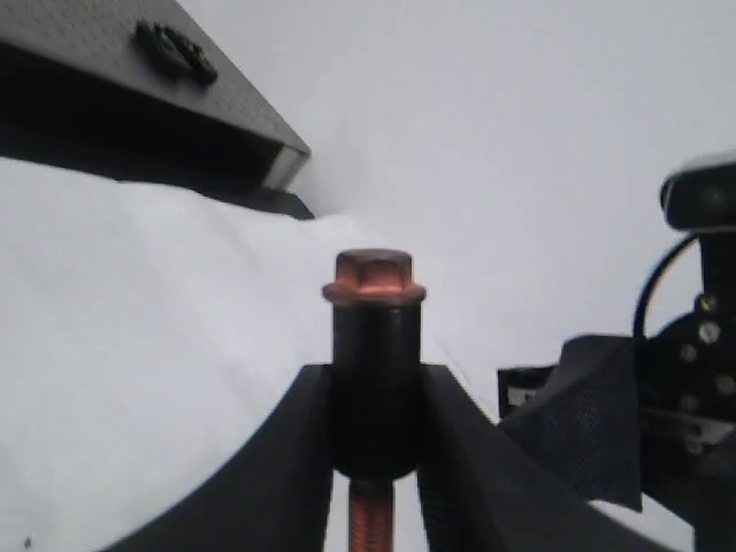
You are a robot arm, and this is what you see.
Point to a copper bolt, then give the depth in centimeters.
Answer:
(368, 277), 11cm
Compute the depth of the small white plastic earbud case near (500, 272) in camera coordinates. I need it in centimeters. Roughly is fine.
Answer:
I'd need a view that shows the small white plastic earbud case, and this one doesn't.
distance from the spot at (83, 335) to the spot at (61, 99)? I need it in centimeters. Roughly is fine.
Answer:
It comes to 28cm.
Find the depth of the black sleeve near (374, 381). I need it in centimeters. Roughly is fine.
Answer:
Roughly 11cm from the viewpoint.
